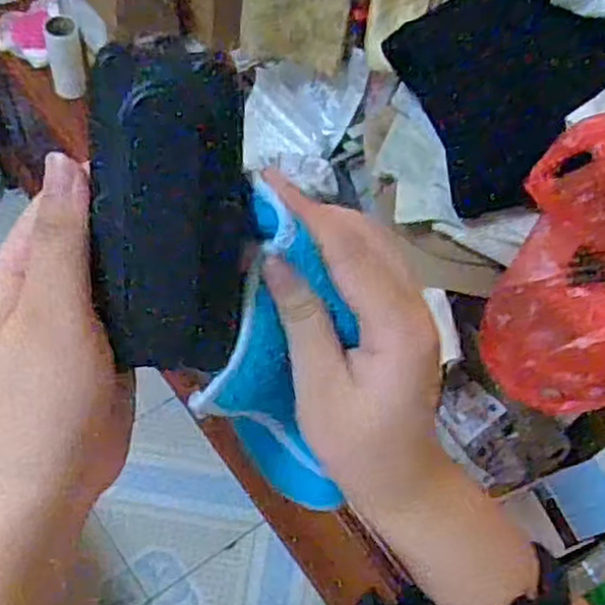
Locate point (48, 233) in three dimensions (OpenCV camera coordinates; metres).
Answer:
(-0.082, -0.022, 0.249)

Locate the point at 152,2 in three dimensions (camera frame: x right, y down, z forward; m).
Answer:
(-0.178, -0.349, 0.932)

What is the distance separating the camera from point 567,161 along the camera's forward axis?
0.632m

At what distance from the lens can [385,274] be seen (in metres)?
0.283

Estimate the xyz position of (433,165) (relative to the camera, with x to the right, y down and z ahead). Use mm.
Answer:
(128, -132, 763)

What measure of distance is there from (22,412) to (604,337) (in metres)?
0.545

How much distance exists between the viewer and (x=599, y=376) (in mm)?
668

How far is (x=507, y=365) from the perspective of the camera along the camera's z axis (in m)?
0.693

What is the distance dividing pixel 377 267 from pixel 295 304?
0.033 metres

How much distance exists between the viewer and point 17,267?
24.7cm

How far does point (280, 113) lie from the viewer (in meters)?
0.962

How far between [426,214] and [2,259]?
53.4 cm

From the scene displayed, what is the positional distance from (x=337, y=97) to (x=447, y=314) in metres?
0.332

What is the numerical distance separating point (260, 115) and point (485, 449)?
0.495 metres

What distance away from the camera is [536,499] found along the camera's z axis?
28.26 inches

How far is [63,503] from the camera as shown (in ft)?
0.845

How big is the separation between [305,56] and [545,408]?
457 mm

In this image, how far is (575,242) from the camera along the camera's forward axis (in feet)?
2.121
